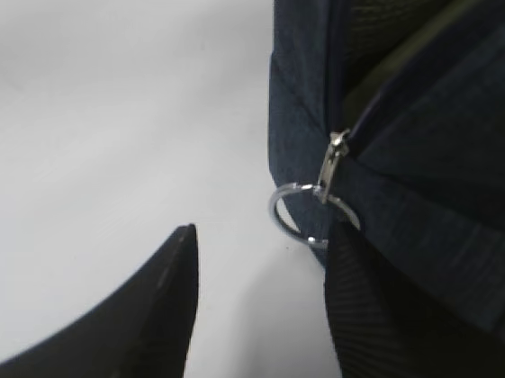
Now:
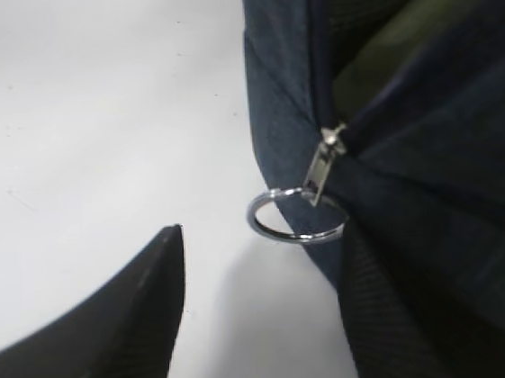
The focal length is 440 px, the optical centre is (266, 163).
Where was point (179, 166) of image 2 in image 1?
[194, 178]
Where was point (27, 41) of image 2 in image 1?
[53, 63]
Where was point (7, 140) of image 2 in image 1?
[35, 152]
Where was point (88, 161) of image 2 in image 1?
[110, 172]
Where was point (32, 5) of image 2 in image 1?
[58, 31]
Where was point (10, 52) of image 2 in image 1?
[37, 73]
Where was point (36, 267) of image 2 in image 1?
[62, 267]
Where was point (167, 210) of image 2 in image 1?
[184, 217]
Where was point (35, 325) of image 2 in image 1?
[62, 318]
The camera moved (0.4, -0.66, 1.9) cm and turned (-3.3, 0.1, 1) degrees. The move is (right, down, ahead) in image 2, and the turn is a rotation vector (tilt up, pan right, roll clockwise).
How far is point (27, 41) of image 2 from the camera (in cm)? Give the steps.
Same point in image 1: (53, 63)
Lens distortion: small
Corrected for the turn = (53, 63) rotated by (3.3, -0.1, -1) degrees = (47, 40)
Shift in x = 47 − 27 = 20 px
Pixels from centre = 47 − 266 = -219 px
Depth = (focal length × move right − pixels from centre × move ahead) / shift = (440 × 0.4 − (-219) × 1.9) / 20 = (176 − (-416.1)) / 20 = 592.1 / 20 = 29.6 cm
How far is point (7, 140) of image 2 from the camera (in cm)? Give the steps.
Same point in image 1: (35, 152)
Lens distortion: small
Corrected for the turn = (35, 152) rotated by (3.3, -0.1, -1) degrees = (33, 131)
Shift in x = 33 − 7 = 26 px
Pixels from centre = 33 − 266 = -233 px
Depth = (focal length × move right − pixels from centre × move ahead) / shift = (440 × 0.4 − (-233) × 1.9) / 26 = (176 − (-442.7)) / 26 = 618.7 / 26 = 23.8 cm
